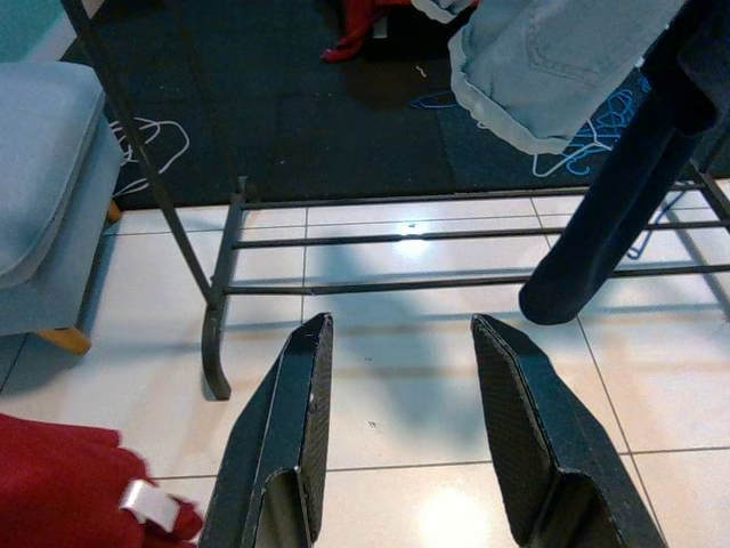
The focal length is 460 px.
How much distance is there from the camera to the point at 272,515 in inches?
2.61

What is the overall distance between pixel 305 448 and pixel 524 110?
0.416 m

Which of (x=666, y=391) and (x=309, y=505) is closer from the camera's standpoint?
(x=309, y=505)

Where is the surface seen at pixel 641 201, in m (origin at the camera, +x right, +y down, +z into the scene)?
(0.333, -0.077, 0.548)

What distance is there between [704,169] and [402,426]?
0.830 metres

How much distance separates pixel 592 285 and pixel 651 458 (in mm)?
340

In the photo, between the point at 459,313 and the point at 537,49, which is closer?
the point at 537,49

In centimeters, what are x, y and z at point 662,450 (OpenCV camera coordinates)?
(48.5, 30.2, 74.2)

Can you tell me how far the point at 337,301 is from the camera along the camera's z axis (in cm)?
92.5

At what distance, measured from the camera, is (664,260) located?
0.993 metres

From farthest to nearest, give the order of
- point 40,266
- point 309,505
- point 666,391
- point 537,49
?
point 666,391
point 40,266
point 537,49
point 309,505

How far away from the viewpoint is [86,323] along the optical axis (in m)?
0.896

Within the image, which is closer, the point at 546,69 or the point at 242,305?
the point at 546,69

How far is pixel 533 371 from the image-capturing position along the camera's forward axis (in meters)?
0.084

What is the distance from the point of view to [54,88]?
0.799 metres

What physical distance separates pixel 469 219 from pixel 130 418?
79.6 centimetres

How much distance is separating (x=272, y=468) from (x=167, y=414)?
81.9 centimetres

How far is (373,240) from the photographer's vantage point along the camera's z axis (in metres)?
1.026

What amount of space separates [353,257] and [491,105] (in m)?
0.600

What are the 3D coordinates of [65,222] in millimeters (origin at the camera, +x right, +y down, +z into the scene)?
(-475, -69, 719)

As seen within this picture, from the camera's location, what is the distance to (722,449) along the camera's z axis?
74.4 centimetres

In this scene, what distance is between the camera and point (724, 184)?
116.1 centimetres

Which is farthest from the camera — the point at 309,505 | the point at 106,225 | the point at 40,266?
the point at 106,225
